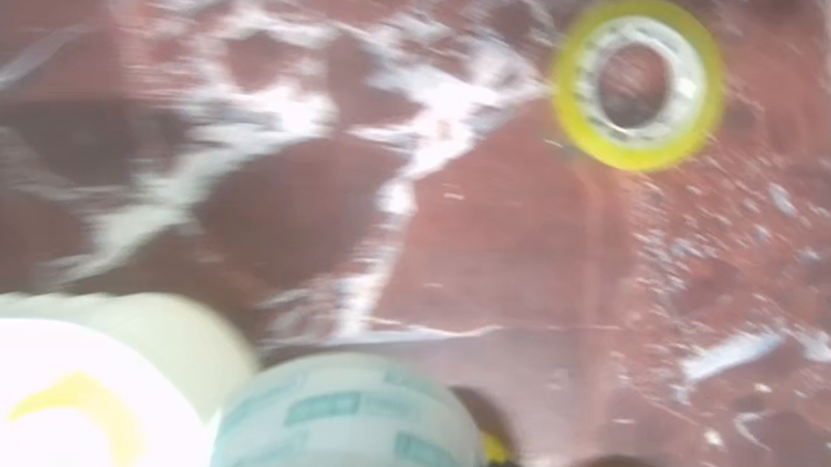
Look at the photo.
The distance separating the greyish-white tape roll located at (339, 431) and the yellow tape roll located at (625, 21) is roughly 138 mm.
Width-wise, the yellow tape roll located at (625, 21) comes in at 50 mm.
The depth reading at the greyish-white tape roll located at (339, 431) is 85 mm.
